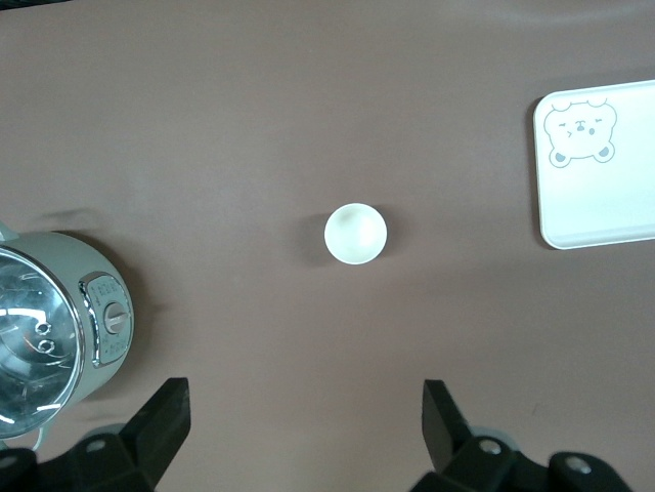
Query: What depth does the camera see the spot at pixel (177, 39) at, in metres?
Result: Around 0.558 m
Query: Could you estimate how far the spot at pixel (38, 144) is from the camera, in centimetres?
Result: Around 57.5 cm
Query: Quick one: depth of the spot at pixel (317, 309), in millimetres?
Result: Around 595 mm
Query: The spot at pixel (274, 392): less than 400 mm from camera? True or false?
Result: False
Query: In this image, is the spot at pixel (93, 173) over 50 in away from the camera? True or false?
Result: False
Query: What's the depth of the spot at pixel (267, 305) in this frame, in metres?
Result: Around 0.595 m
